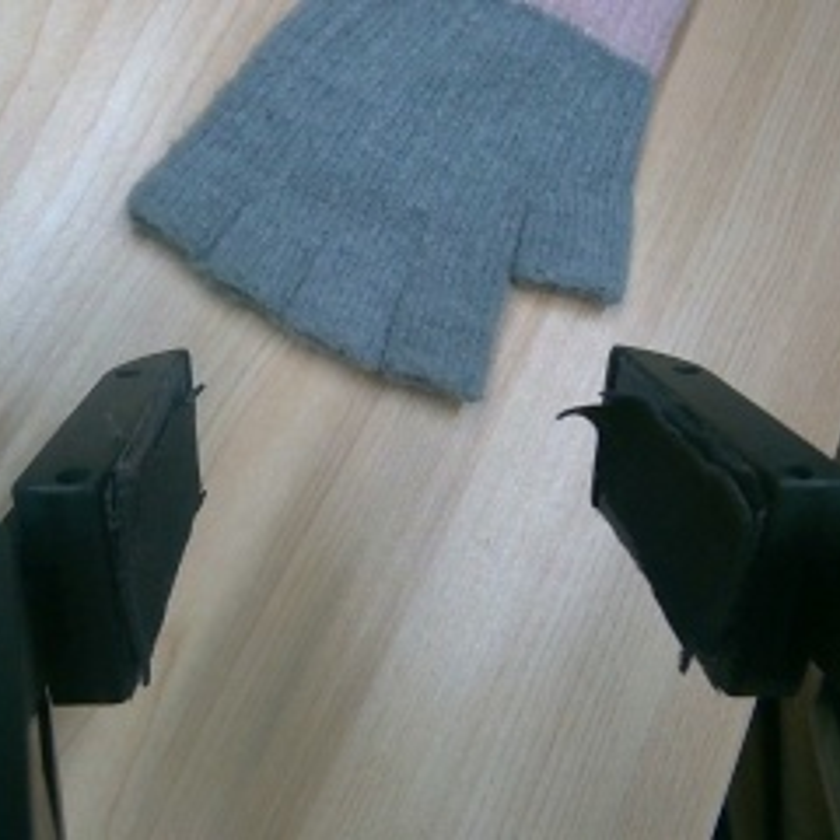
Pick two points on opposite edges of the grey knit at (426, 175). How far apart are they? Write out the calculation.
Physical size ≈ 10.8 cm
Opposite edges: (243, 71), (620, 286)
Size in pixels = √((620 - 243)² + (286 - 71)²) = 434 px
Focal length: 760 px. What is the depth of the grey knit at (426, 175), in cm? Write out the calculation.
Distance from the camera = focal length × physical size / size in pixels = 760 × 10.8 / 434 = 18.9 cm
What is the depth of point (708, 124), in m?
0.21
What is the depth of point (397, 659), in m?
0.17
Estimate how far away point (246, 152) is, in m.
0.18
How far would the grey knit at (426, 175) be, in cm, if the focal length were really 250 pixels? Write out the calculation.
Distance from the camera = focal length × physical size / size in pixels = 250 × 10.8 / 434 = 6.2 cm
